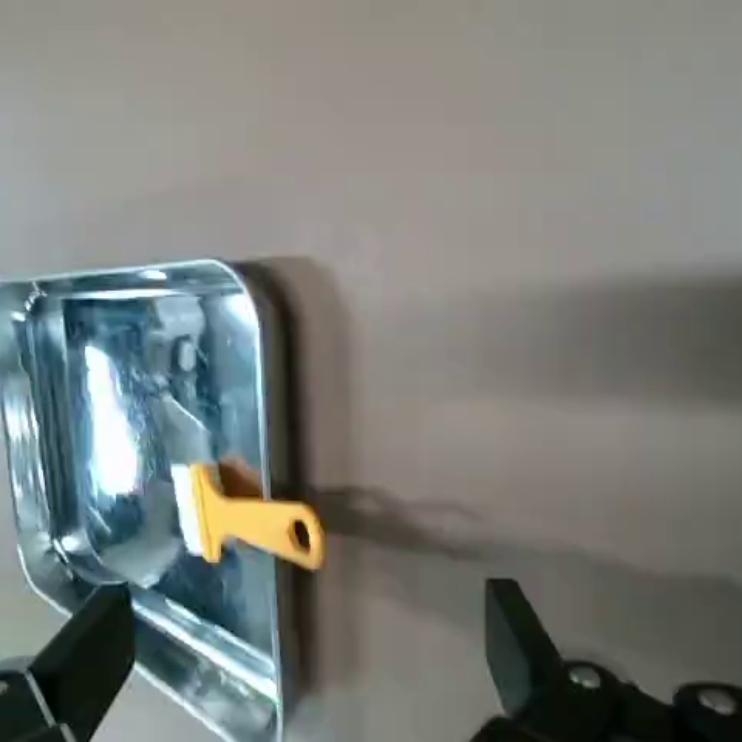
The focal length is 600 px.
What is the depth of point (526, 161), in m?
0.16
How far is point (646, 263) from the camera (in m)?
0.14
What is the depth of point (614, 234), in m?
0.15
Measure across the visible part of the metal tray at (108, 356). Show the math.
Real size ≈ 20.5 cm
Edge pixels: (128, 269), (174, 699)
Size in the image = sqrt((174 - 128)^2 + (699 - 269)^2) = 432 px
